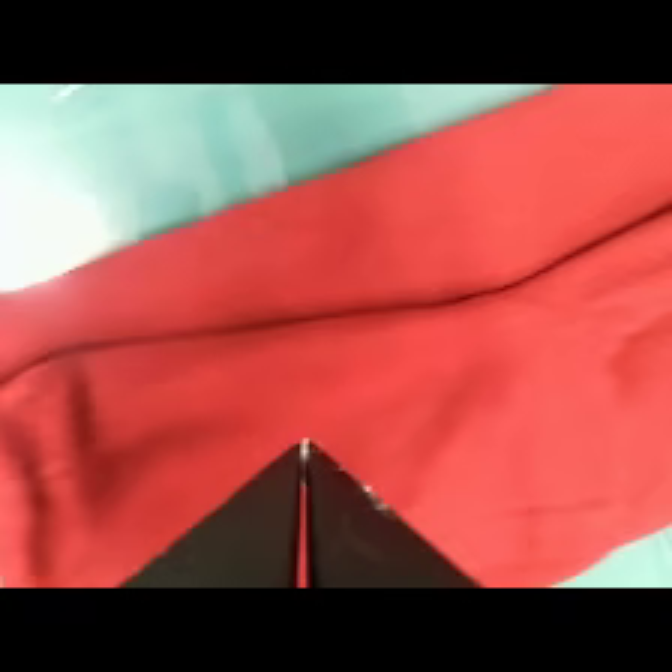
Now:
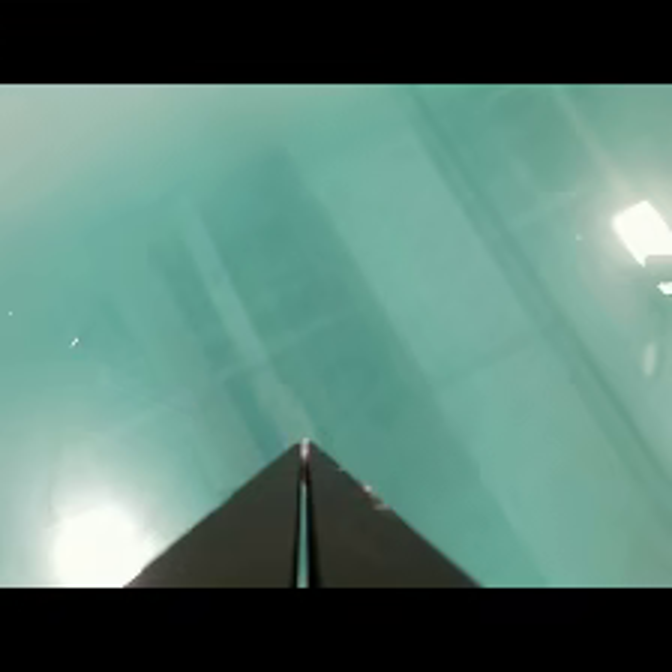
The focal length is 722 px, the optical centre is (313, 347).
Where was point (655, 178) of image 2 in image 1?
out of view
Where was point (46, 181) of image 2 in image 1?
out of view
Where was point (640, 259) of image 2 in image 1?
out of view
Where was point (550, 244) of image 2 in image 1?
out of view
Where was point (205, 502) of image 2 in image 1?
[267, 441]
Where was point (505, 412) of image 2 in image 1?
out of view
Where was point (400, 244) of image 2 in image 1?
out of view
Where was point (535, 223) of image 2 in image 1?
out of view
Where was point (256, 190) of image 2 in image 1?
out of view
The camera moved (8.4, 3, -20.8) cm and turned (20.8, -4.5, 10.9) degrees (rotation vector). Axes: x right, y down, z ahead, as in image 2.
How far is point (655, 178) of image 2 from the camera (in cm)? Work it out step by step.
In image 1: out of view, so can't triangulate
Depth ~ 49.9 cm
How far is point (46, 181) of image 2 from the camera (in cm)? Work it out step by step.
In image 1: out of view, so can't triangulate
Depth ~ 48.3 cm
